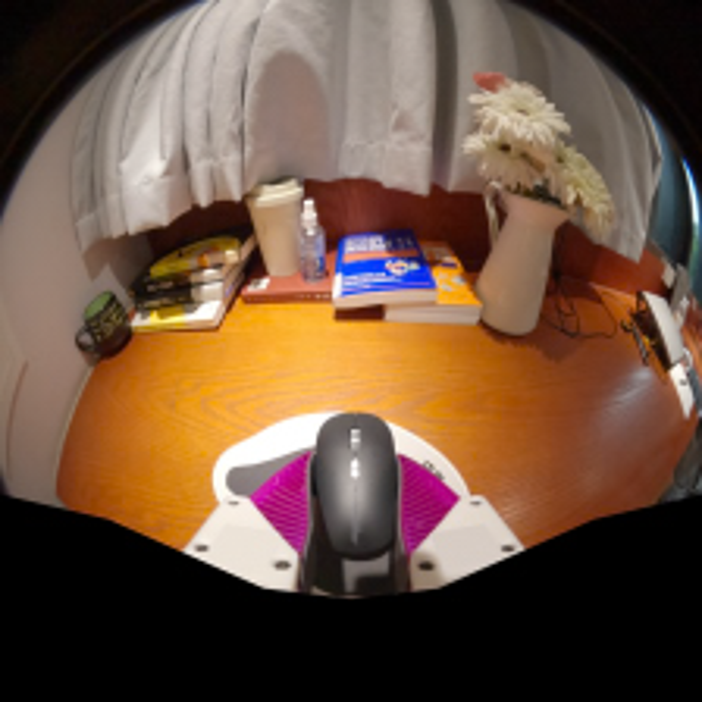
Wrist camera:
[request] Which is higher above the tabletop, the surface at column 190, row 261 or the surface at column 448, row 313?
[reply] The surface at column 190, row 261
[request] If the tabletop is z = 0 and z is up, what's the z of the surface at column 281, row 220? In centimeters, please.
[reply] Roughly 13.1 cm
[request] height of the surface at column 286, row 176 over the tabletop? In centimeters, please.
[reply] Roughly 19.2 cm
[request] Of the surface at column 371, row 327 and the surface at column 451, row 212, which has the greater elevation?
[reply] The surface at column 451, row 212
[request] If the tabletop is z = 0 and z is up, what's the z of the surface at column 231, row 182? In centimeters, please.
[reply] Roughly 21.4 cm
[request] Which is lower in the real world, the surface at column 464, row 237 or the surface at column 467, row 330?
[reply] The surface at column 467, row 330
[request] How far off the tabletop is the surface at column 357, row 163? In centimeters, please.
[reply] Roughly 20.1 cm
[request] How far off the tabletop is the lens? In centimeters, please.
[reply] Roughly 26.9 cm
